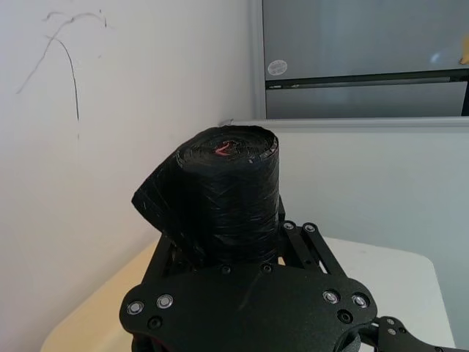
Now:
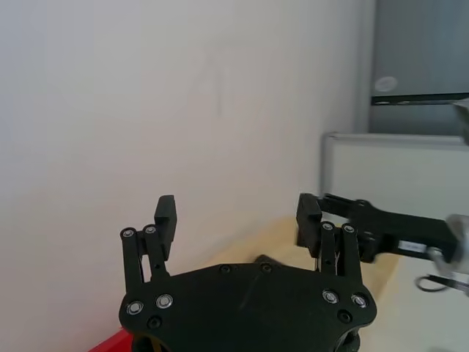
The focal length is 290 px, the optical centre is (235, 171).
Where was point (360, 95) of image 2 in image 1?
[256, 79]
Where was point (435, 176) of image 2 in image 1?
[326, 156]
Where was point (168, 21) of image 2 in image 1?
out of view
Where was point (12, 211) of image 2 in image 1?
out of view
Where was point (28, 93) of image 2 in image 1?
out of view
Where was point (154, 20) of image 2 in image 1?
out of view
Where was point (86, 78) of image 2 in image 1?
out of view
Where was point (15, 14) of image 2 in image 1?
out of view
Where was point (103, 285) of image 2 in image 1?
out of view
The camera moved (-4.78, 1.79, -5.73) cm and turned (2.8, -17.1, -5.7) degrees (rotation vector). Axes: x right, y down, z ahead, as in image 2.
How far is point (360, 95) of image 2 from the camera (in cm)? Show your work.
Same point in image 1: (256, 79)
Lens distortion: small
Without the rotation = (256, 79) rotated by (-2.8, 17.1, 5.7) degrees = (356, 95)
Disparity in x = 356 - 360 = -4 px, too small to triangulate
Estimated depth: about 113.7 cm
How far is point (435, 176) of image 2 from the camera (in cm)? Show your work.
Same point in image 1: (326, 156)
Lens distortion: small
Without the rotation = (326, 156) rotated by (-2.8, 17.1, 5.7) degrees = (435, 184)
Disparity in y = 184 - 176 = 8 px, too small to triangulate
Estimated depth: about 74.0 cm
